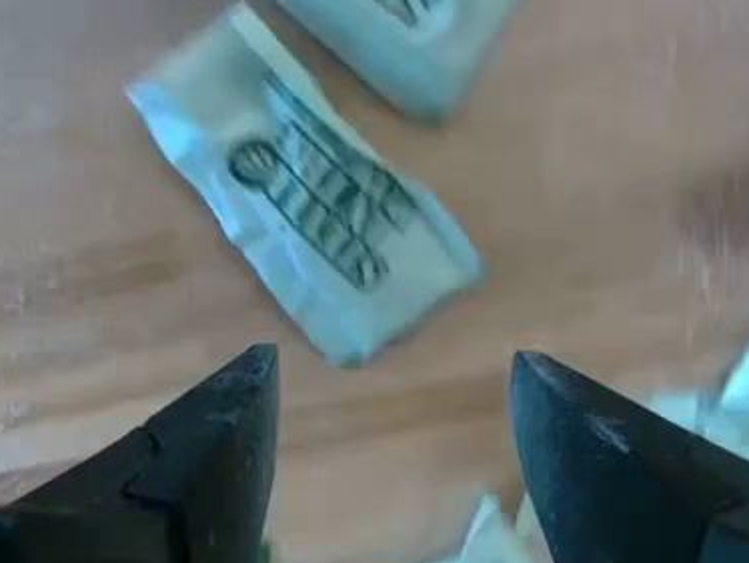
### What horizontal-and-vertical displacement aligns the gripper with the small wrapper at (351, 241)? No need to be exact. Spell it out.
Left one centimetre / up two centimetres.

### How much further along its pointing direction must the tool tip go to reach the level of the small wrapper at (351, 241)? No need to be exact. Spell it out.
One centimetre.

